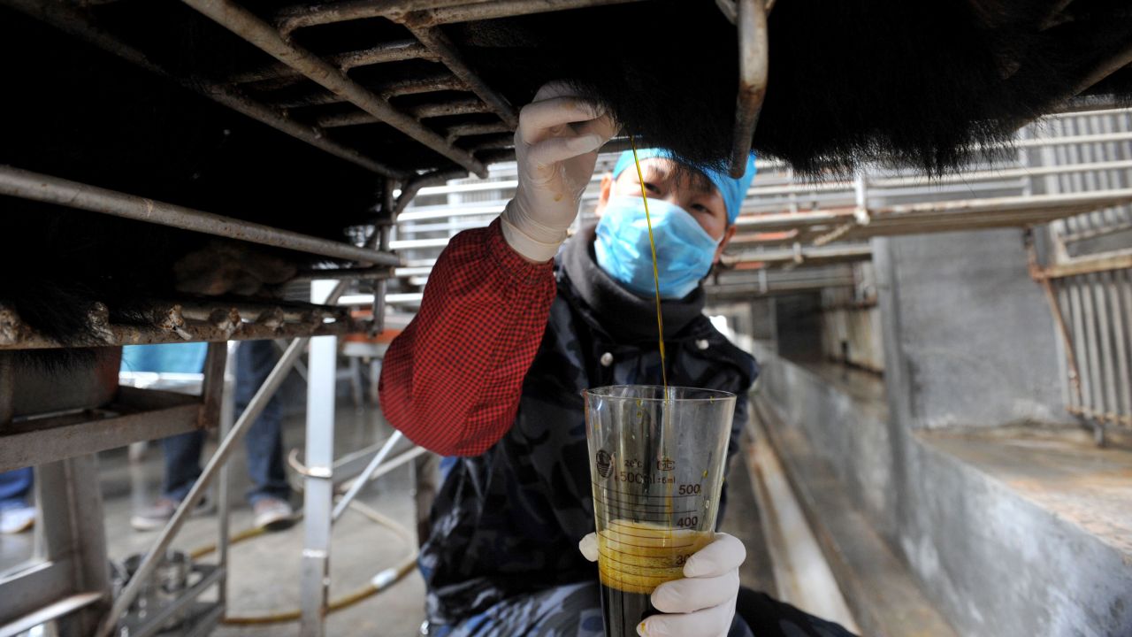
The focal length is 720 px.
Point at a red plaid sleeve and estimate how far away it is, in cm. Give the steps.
Location: (468, 346)
Edges: (427, 448), (497, 218)
Size in the image = √((497 - 427)² + (448 - 218)²) = 240 px
Physical size ≈ 23.4 cm
Distance from the camera = focal length · physical size / size in the image = 720 · 23.4 / 240 = 70.2 cm
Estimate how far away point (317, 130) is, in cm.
52.6
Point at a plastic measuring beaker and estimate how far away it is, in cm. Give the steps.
Location: (651, 487)
Edges: (626, 635), (669, 387)
Size in the image = √((669 - 626)² + (635 - 387)²) = 252 px
Physical size ≈ 16.7 cm
Distance from the camera = focal length · physical size / size in the image = 720 · 16.7 / 252 = 47.7 cm
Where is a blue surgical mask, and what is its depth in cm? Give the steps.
Location: (638, 254)
Edges: (598, 226), (710, 269)
Size in the image = √((710 - 598)² + (269 - 226)²) = 120 px
Physical size ≈ 13.9 cm
Distance from the camera = focal length · physical size / size in the image = 720 · 13.9 / 120 = 83.4 cm
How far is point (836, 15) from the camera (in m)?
0.408
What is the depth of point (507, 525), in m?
0.851
